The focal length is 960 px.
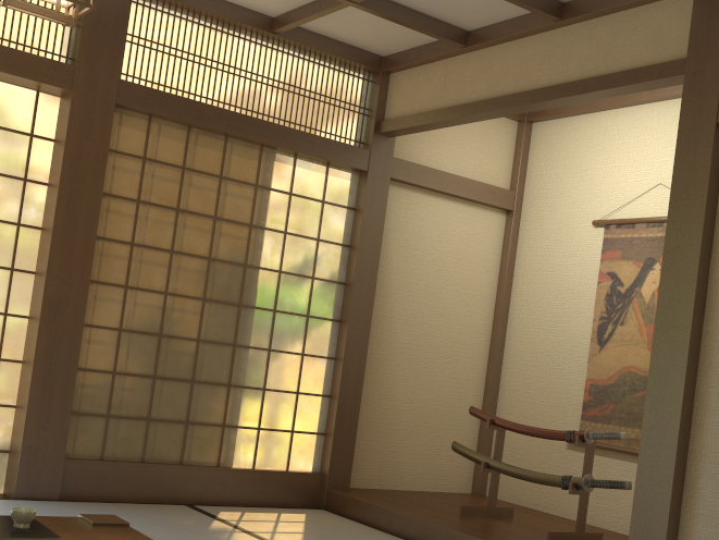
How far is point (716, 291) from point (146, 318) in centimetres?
305

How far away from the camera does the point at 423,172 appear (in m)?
6.69

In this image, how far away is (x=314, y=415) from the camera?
626 cm

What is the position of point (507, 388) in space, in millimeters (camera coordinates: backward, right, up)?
(-7068, 1068, -858)

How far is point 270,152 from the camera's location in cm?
606

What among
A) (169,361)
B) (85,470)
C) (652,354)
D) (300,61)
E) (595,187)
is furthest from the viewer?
(595,187)

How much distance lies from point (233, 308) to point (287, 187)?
33.7 inches

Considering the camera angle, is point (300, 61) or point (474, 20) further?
point (300, 61)

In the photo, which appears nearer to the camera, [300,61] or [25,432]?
[25,432]

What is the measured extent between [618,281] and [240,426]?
262cm

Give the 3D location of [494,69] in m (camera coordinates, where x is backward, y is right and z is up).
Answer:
(-5.71, 0.77, 1.15)

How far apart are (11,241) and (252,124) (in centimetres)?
161

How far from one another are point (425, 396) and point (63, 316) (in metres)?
2.73

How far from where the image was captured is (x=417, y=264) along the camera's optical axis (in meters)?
6.75

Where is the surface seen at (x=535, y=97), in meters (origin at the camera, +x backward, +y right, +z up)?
(-5.35, 0.94, 0.93)

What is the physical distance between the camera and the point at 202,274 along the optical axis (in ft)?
18.9

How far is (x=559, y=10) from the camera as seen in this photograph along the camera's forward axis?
5243 millimetres

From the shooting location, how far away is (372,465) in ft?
21.4

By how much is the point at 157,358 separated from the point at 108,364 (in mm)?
304

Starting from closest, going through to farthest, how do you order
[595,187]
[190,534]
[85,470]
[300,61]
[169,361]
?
[190,534] → [85,470] → [169,361] → [300,61] → [595,187]

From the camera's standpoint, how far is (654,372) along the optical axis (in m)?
4.42

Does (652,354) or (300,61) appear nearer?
(652,354)

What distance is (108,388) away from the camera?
5.40 m
